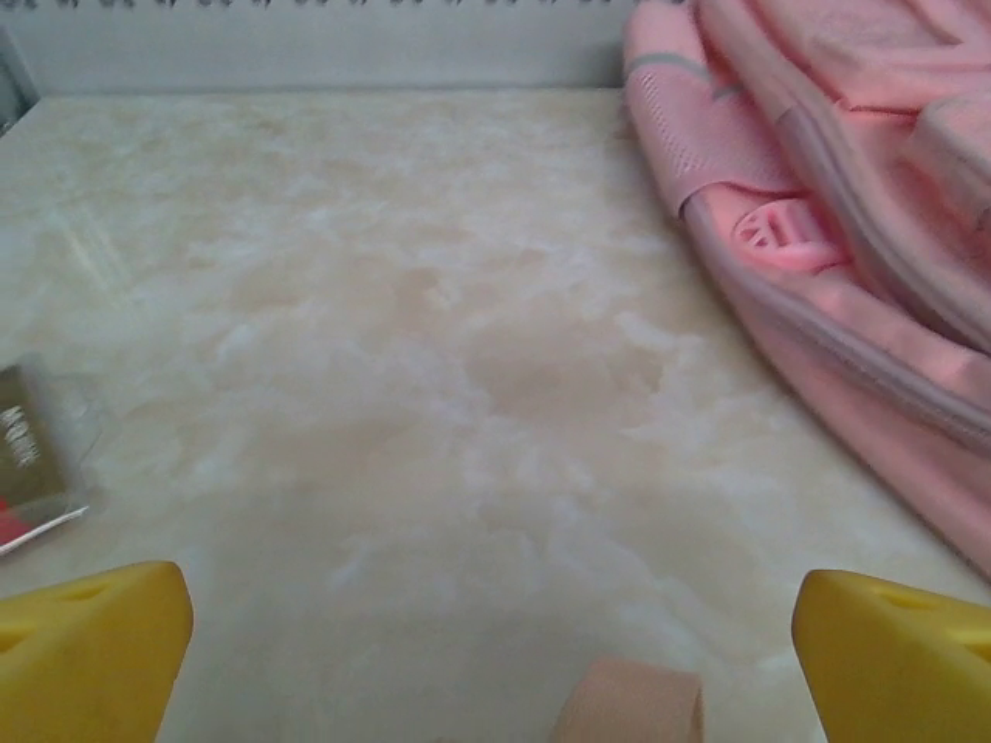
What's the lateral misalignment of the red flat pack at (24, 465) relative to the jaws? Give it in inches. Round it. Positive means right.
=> -6
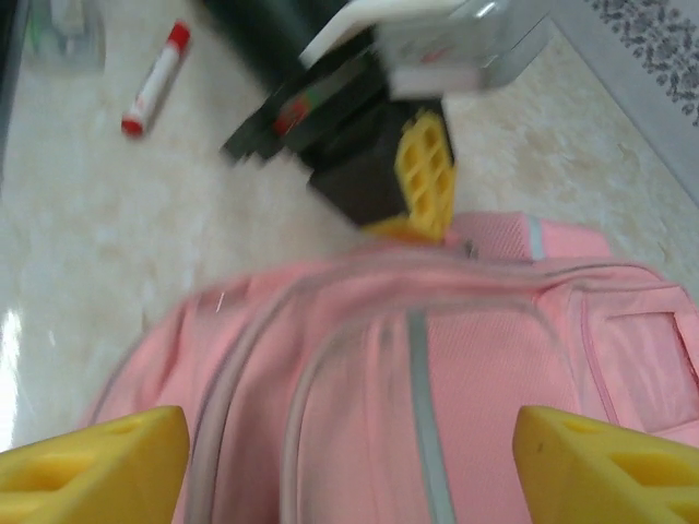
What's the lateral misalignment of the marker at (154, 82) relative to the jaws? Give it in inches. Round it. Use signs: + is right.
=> -6
